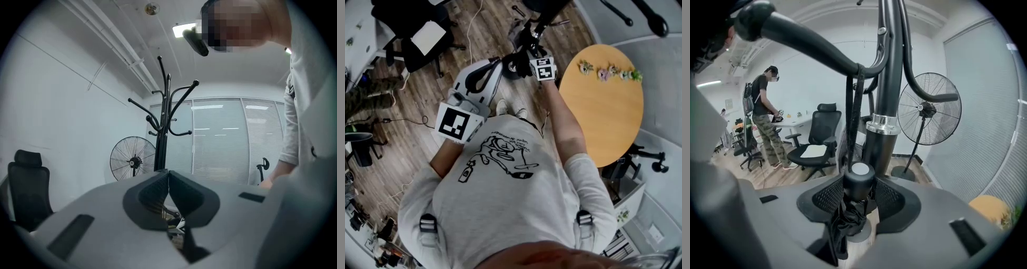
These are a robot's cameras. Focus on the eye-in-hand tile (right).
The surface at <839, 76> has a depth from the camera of 43.7 inches.
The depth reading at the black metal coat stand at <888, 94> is 3.4 inches.
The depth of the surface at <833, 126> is 47.3 inches.
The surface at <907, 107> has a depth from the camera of 31.0 inches.
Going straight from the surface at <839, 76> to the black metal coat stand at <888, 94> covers 56.3 inches.
